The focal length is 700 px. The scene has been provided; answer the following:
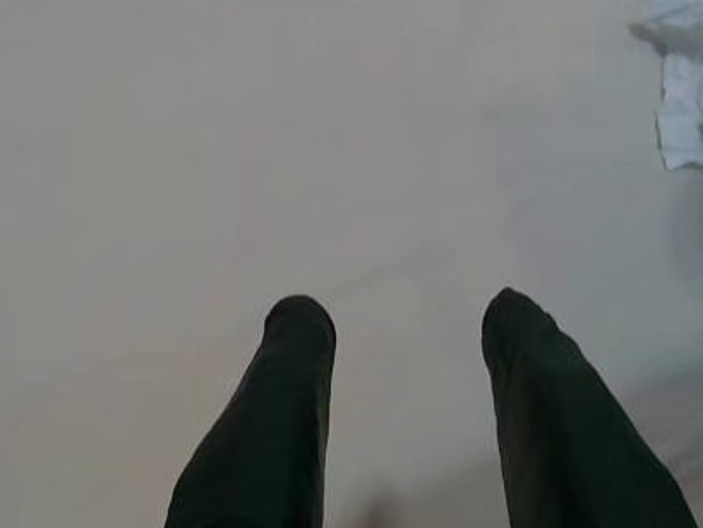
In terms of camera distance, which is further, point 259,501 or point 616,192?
point 616,192

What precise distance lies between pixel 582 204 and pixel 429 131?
0.210 feet

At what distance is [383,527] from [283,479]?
0.15m

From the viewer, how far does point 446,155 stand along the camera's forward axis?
0.867 ft

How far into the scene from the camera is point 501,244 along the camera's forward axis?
0.814ft

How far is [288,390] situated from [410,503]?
0.467ft

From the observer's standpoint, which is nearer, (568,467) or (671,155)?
(568,467)

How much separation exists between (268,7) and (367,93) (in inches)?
3.46

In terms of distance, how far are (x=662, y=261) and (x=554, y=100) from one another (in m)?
0.08

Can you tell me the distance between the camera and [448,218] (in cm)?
25.2

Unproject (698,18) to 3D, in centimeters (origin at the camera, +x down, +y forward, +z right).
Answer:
(-10.4, 28.6, 14.7)

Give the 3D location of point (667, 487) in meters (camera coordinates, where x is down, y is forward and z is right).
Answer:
(0.021, 0.067, 0.030)

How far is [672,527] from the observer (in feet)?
0.21

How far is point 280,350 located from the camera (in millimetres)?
88

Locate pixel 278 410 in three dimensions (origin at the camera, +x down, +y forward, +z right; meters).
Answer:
(0.015, 0.075, -0.008)

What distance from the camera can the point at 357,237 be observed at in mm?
251

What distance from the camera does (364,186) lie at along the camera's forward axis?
259 millimetres

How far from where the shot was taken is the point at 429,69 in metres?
0.29

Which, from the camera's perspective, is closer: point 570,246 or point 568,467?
point 568,467

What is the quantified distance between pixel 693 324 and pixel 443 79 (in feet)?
0.44

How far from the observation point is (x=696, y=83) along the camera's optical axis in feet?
0.93
